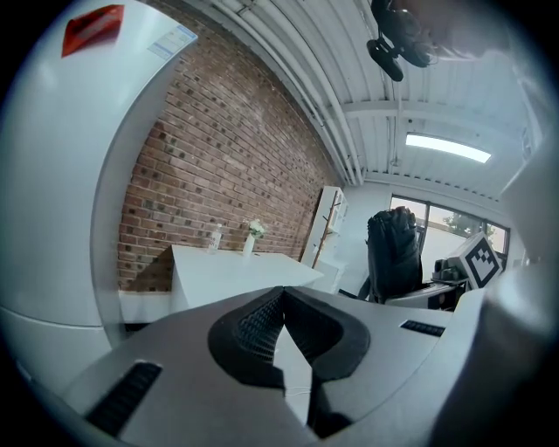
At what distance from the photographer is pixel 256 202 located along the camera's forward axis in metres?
1.20

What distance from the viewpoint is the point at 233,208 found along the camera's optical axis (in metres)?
1.04

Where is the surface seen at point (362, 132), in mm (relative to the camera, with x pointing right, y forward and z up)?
(1321, 1706, 1482)

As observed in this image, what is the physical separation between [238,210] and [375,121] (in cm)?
222.7

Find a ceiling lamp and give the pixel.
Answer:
[447,149]

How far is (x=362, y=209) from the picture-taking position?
104.92 inches

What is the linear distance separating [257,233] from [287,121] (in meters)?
1.22

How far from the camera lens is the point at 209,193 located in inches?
33.69

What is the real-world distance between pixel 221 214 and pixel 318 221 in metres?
1.49

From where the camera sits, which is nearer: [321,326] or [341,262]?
[321,326]

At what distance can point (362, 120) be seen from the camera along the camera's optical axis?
147.3 centimetres

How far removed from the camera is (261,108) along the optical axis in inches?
37.43

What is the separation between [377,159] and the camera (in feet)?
7.07

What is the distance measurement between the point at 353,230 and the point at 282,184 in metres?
2.10

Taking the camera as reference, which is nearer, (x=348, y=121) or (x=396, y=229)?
(x=396, y=229)

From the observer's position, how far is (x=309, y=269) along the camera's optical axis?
1.32 metres

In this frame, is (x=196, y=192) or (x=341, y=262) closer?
(x=196, y=192)

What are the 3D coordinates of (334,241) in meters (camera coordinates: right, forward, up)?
(1.029, 2.448, -0.365)
